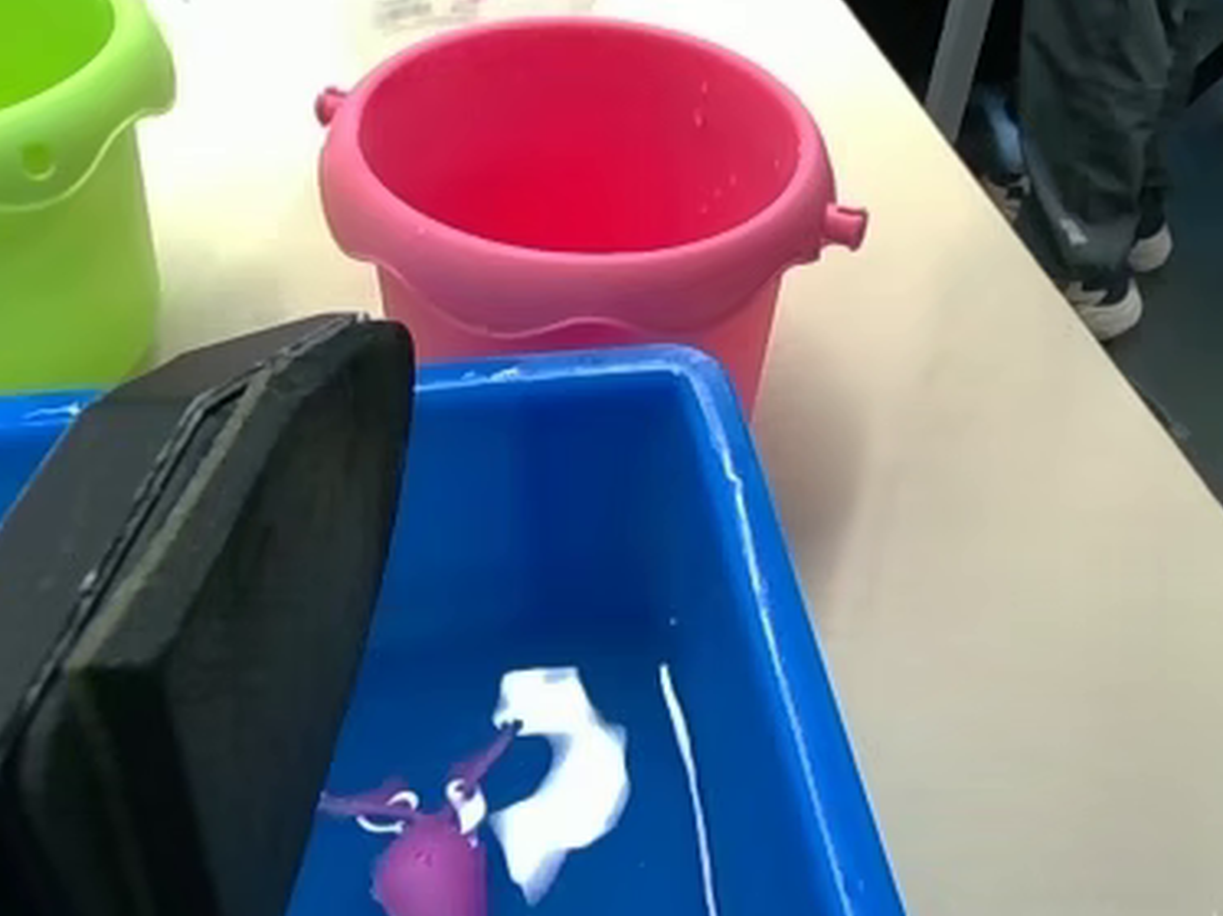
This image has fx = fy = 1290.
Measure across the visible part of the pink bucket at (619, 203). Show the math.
Actual size: about 11.4 cm
Edge pixels: (323, 162), (861, 238)
Size in the image = sqrt((861 - 323)^2 + (238 - 162)^2) = 543 px
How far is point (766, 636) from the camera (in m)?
0.19
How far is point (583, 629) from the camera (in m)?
0.26
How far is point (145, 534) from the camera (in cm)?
6.2
